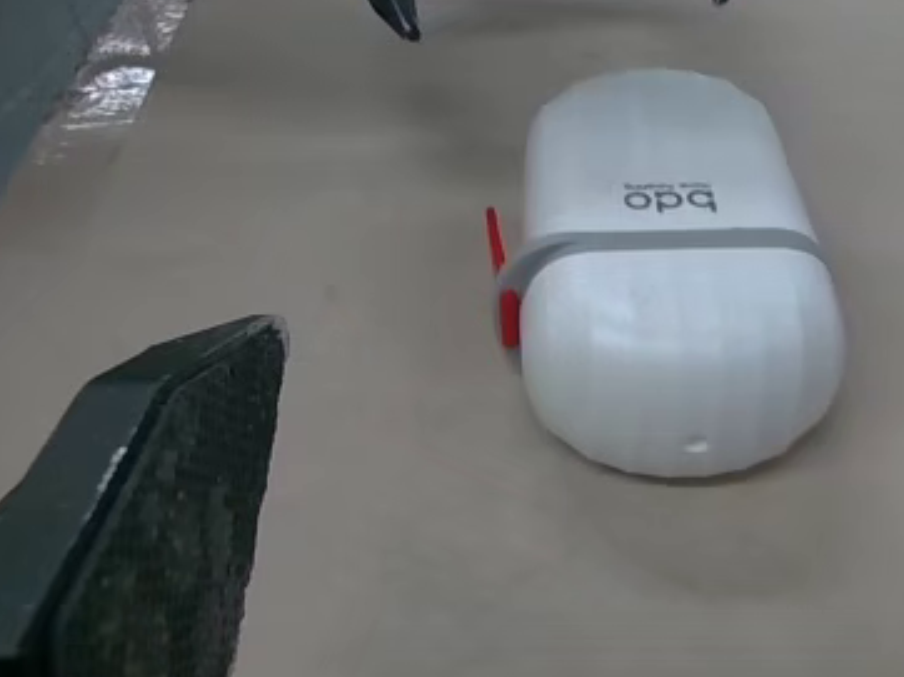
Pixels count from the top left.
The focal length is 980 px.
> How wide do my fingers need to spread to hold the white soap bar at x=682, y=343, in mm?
60 mm wide.
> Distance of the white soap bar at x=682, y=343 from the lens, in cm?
Somewhere near 17.5 cm.
